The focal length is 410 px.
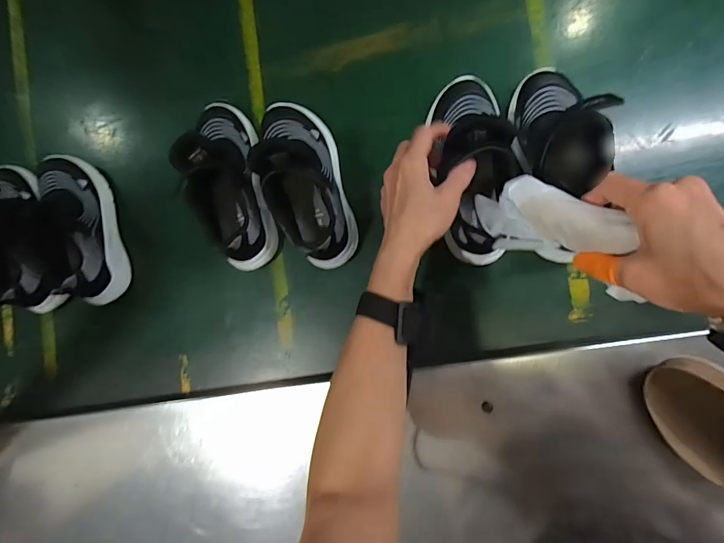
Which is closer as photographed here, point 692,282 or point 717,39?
point 692,282

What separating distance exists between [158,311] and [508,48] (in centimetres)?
57.7

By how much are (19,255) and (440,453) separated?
21.85 inches

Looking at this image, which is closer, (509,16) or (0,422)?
(509,16)

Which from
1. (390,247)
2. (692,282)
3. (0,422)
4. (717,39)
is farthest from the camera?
(0,422)

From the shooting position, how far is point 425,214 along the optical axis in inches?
13.81

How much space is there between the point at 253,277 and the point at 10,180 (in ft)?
1.177

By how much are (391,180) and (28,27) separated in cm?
60.9

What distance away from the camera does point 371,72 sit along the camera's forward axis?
0.497 metres

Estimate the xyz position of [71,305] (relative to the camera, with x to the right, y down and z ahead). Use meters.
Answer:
(-0.380, 0.045, 0.531)

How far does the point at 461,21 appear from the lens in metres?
0.481

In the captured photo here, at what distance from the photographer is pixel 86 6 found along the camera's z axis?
0.628 m

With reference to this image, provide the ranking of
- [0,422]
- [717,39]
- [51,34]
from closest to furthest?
[717,39]
[0,422]
[51,34]

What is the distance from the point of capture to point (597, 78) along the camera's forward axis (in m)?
0.448

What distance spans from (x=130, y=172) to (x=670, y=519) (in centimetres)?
79.4

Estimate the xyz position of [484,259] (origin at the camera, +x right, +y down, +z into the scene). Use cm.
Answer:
(13.5, -1.3, 44.5)

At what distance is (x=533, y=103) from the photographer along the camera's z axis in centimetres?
43.0

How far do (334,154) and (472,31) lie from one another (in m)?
0.217

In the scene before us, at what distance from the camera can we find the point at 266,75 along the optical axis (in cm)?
51.3

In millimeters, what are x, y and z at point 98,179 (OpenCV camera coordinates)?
(-353, -123, 542)

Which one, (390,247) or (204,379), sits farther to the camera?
(204,379)

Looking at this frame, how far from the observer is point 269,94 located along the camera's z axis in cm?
50.6

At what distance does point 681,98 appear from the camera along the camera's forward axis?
0.436 meters
